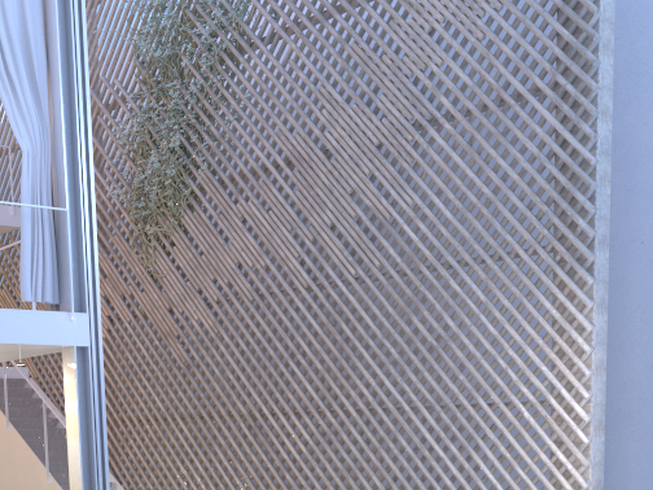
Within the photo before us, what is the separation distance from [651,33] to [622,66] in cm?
23

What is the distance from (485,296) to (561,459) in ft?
3.29

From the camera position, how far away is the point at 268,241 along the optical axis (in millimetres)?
7279

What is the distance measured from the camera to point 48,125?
5.79 metres

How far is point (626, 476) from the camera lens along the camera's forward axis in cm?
634

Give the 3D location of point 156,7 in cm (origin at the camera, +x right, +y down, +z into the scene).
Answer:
(-120, -156, 845)

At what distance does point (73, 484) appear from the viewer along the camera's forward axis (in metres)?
5.49

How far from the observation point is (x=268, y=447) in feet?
23.2

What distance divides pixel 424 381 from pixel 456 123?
1377 mm

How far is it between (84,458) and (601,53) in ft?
10.6

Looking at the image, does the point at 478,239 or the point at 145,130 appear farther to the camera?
the point at 145,130

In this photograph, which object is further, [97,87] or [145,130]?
[97,87]

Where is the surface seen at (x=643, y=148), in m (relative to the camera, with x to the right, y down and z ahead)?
(1.80, -0.50, 6.61)

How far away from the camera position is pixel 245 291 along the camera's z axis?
7384 mm

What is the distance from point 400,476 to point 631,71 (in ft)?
8.61

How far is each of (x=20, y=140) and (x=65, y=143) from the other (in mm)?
224

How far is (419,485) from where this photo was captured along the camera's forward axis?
6108 mm

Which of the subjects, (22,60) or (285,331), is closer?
(22,60)

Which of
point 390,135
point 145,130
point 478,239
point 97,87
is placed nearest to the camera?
point 478,239

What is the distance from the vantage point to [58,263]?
5.70 m

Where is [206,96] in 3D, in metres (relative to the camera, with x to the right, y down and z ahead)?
(-0.81, -0.93, 7.95)

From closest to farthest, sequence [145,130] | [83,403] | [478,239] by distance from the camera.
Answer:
1. [83,403]
2. [478,239]
3. [145,130]

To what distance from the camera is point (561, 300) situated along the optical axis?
5603 mm
